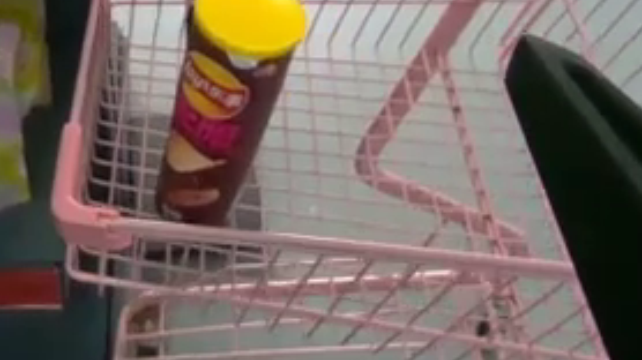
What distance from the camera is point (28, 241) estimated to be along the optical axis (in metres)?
0.672

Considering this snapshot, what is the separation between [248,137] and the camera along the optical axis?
51.2cm

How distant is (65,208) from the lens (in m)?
0.449

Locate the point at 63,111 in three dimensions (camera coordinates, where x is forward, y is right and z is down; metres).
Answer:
(0.745, -0.263, -0.067)

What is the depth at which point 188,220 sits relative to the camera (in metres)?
0.585

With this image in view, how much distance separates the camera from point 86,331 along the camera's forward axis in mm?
1032

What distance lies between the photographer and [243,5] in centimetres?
45.9

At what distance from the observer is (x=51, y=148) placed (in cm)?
72.6

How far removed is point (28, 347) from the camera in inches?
39.60

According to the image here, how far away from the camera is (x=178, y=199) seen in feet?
1.853
